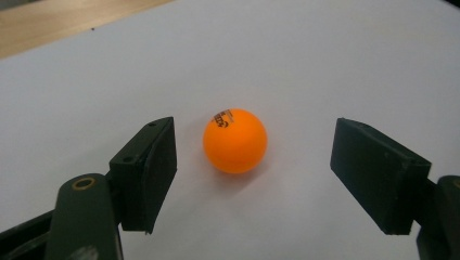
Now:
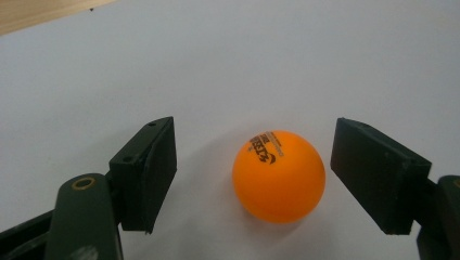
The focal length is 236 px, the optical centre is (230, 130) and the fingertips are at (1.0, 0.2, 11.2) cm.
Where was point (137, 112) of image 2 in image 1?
[134, 117]
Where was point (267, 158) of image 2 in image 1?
[222, 124]
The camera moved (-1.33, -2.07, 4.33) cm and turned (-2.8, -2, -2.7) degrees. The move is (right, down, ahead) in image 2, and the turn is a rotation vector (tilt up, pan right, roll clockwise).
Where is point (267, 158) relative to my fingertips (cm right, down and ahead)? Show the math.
Same point in image 1: (222, 124)
Lens distortion: small
Without the rotation = (222, 124) rotated by (2.8, 2, 2.7) degrees = (231, 112)
Parallax in y = 112 - 158 = -46 px
Pixels from centre = 112 - 130 = -18 px
Depth = (focal length × move down - pixels from centre × move ahead) / parallax = (236 × (-2.07) - (-18) × 4.33) / (-46) = (-488.52 - (-77.94)) / (-46) = -410.58 / (-46) = 8.9 cm
Right of the camera = (x - centre x) × depth / focal length = (267 - 230) × 8.9 / 236 = 1.4 cm
Down from the camera = (y - centre y) × depth / focal length = (158 - 130) × 8.9 / 236 = 1.1 cm
Offset = (right, down, depth) - fingertips = (1.4, 1.1, 8.9) - (1.0, 0.2, 11.2) = (0.4, 0.9, -2.3) cm
Between the fingers? yes
